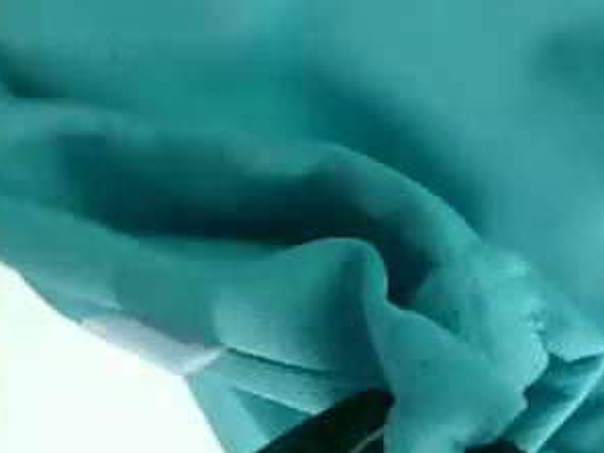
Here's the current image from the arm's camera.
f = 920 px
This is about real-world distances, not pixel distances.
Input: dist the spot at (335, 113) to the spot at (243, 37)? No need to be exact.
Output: Close to 0.02 metres.
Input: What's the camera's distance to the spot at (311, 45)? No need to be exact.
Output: The depth is 0.14 metres.
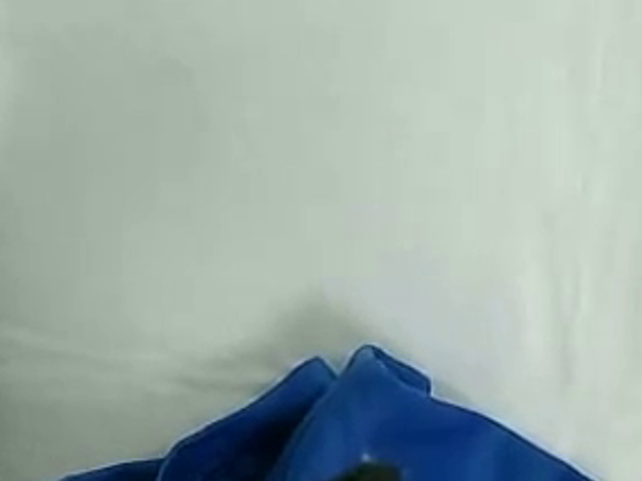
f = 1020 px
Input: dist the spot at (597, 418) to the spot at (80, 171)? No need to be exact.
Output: Close to 0.15 metres.
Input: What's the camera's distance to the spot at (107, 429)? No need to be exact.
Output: The depth is 0.29 metres.
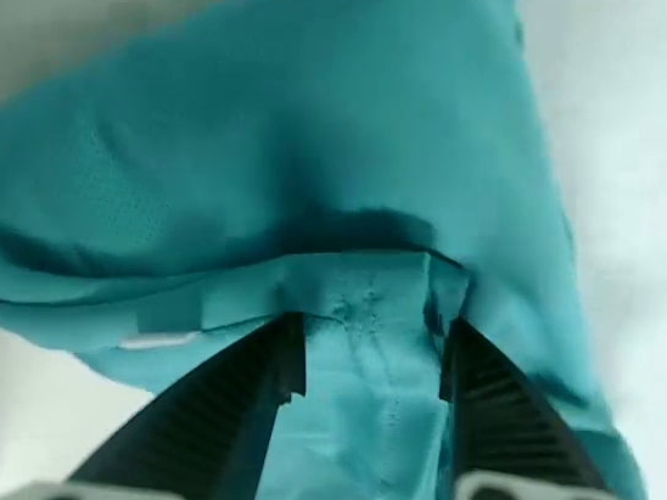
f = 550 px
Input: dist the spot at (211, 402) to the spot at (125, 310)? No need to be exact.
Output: Close to 0.04 metres.
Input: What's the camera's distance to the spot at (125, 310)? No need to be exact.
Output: The depth is 0.13 metres.
